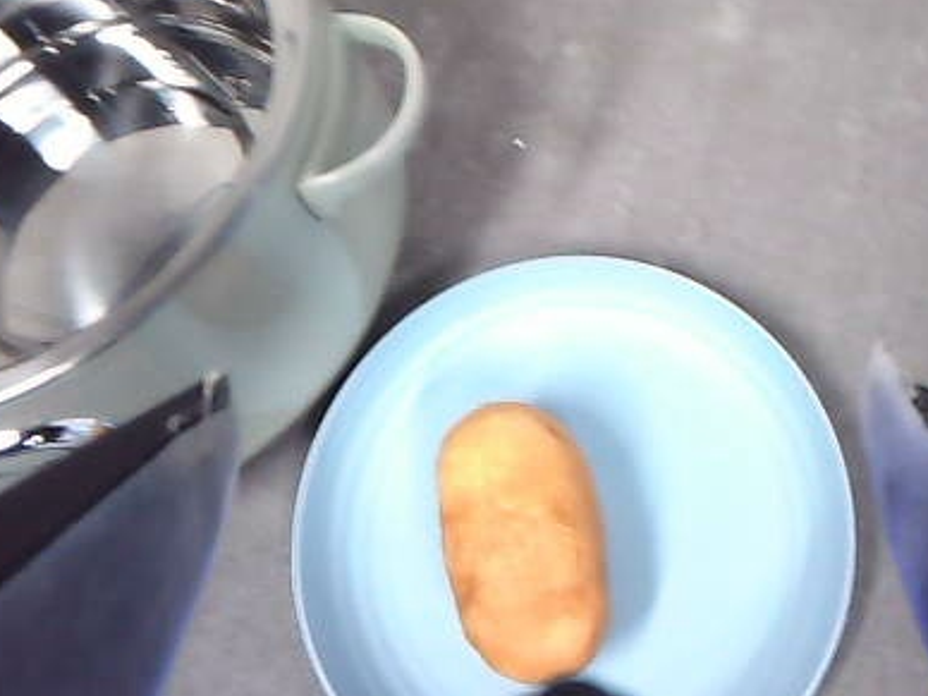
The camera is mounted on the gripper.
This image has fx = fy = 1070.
If I want the fingers aimed exactly at the orange-brown potato at (522, 539), how do I shift them without going forward?
left by 0.011 metres; down by 0.161 metres

how much sideways and how much vertical for the gripper to target the light-blue plate at (730, 438)
right by 0.067 metres; down by 0.164 metres

How far is the sage-green steamer at (336, 257) from where the fingertips are?
roughly 0.270 metres

How far ahead along the tool axis is the light-blue plate at (730, 438) from the TCP?
roughly 0.235 metres

